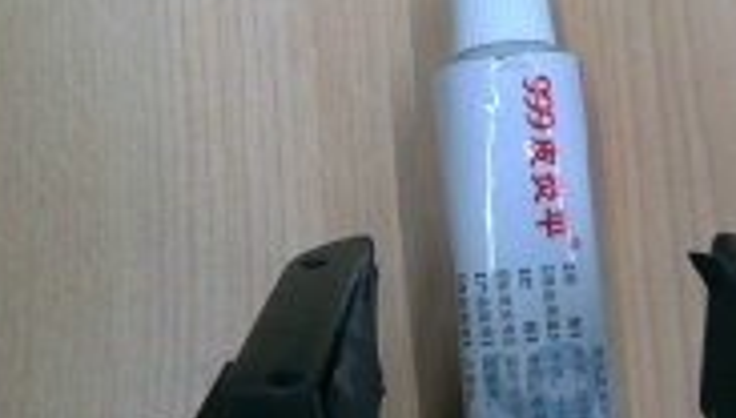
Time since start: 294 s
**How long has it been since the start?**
294 seconds.

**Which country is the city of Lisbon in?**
Portugal.

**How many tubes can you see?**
One.

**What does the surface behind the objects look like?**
It is pale brown with a fine wood grain running along it.

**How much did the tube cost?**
I can't tell from the photo.

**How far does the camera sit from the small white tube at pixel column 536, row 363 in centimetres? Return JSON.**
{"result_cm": 11.7}

